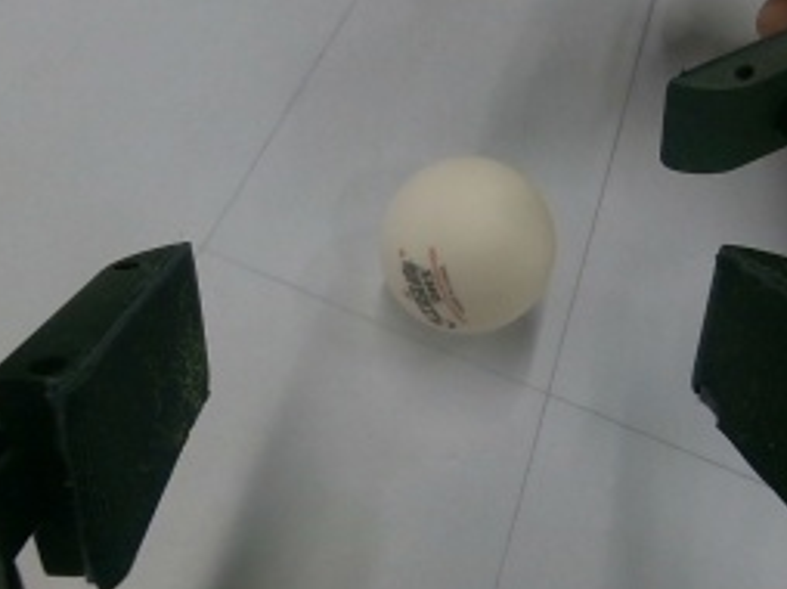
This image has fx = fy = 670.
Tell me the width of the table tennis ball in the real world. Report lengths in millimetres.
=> 37 millimetres
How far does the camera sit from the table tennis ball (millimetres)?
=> 138 millimetres
